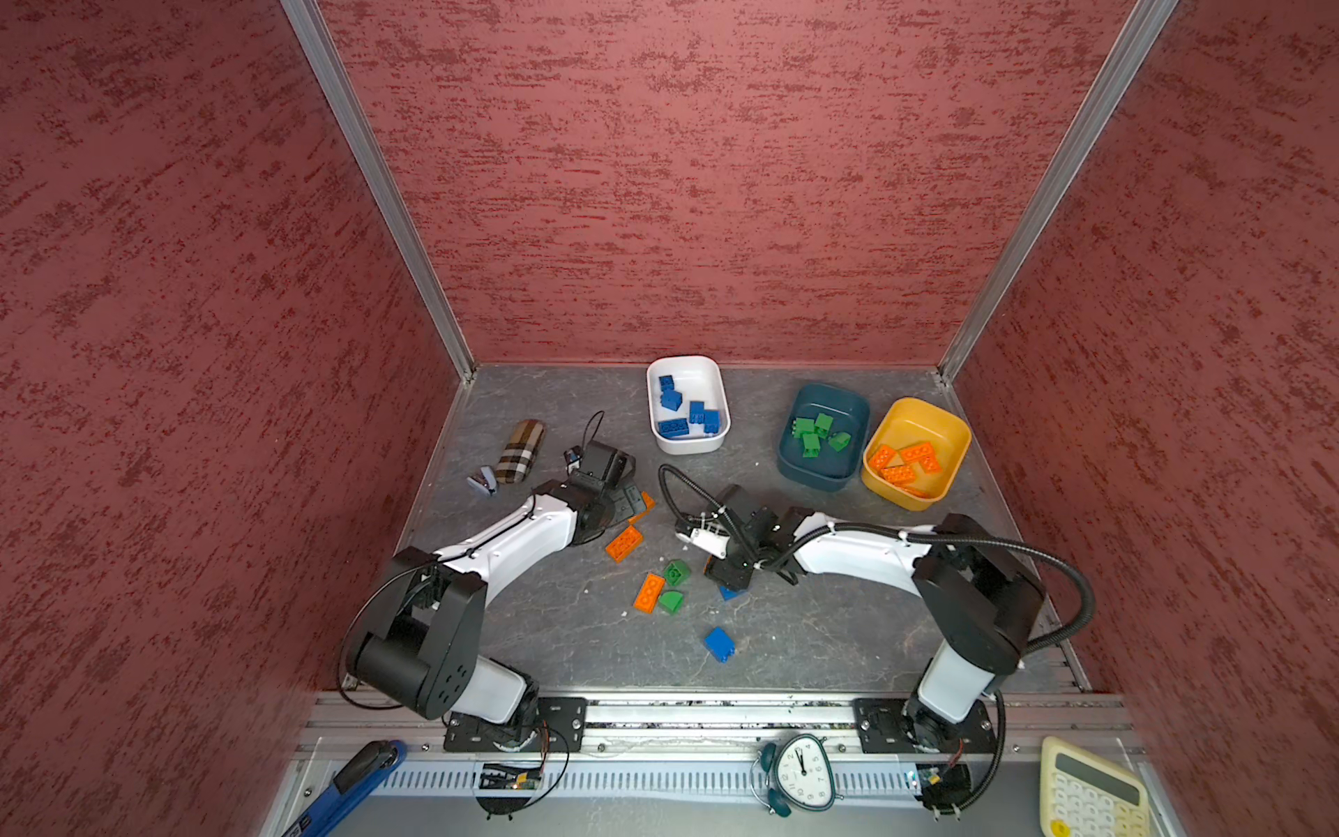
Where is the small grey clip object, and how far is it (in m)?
(485, 483), 1.009 m
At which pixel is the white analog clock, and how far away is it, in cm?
(795, 771), 69.0 cm
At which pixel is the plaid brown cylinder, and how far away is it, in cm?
(531, 434), 106.8 cm
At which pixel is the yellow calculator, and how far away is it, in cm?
(1084, 794), 68.8 cm
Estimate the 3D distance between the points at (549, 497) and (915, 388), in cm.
93.2
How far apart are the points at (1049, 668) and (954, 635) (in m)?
0.494
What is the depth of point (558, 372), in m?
1.233
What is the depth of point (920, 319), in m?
1.155
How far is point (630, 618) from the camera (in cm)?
86.6
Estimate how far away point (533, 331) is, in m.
1.197
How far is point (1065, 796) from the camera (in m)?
0.686
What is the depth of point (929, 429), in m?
1.107
